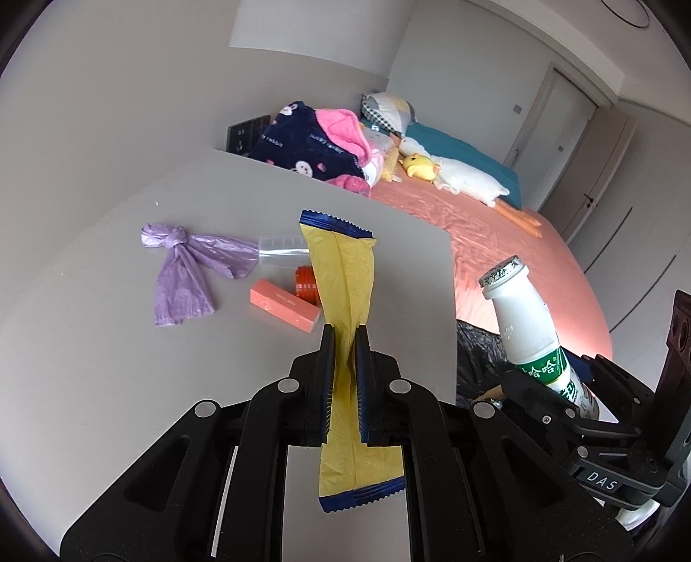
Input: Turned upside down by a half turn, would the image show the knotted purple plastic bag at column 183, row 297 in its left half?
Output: no
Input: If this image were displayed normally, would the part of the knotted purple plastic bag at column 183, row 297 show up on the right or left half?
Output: left
